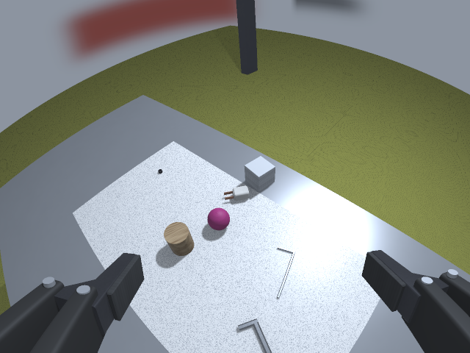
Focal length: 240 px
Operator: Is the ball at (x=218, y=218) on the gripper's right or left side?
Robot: Left!
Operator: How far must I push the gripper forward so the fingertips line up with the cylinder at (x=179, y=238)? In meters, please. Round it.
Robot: Around 0.27 m to go.
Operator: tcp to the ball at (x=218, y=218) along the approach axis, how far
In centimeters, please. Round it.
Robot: 30 cm more.
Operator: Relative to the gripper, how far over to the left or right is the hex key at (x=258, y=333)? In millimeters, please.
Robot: Roughly 25 mm right.
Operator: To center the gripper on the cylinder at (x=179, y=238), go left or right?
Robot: From what I can see, left.
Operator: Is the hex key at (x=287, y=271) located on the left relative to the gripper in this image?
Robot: Nope
